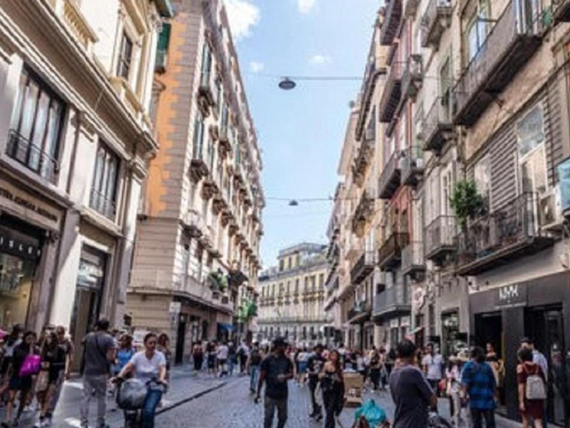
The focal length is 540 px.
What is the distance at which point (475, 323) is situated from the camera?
48.8 ft

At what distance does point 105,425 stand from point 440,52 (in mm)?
16757

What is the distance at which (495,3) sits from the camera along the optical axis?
14.6 m

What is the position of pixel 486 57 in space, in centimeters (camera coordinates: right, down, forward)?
(528, -410, 1415)

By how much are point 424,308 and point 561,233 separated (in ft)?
35.6

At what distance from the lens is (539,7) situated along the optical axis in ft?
39.5

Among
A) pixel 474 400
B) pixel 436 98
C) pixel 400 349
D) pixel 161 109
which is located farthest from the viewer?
pixel 161 109

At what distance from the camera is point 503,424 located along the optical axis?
39.0 ft

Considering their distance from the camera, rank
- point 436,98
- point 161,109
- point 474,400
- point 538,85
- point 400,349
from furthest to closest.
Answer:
point 161,109
point 436,98
point 538,85
point 474,400
point 400,349

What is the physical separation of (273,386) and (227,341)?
106 feet

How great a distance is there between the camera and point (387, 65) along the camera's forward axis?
3271 cm

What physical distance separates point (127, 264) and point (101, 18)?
8468 mm

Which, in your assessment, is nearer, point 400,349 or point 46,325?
point 400,349

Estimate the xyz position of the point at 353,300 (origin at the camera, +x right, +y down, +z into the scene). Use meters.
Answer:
(6.06, 7.67, 47.71)

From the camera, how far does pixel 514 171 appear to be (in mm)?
13090

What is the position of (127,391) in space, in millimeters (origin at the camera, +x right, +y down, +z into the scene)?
(-1920, 2175, 6626)

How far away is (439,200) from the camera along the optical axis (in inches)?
745

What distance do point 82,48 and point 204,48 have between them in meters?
15.6

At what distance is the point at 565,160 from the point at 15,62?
11.7 meters

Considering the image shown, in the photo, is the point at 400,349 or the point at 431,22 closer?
the point at 400,349

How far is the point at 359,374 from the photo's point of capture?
15.7 m

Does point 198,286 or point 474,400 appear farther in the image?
point 198,286

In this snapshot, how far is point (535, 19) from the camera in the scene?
11.9 metres
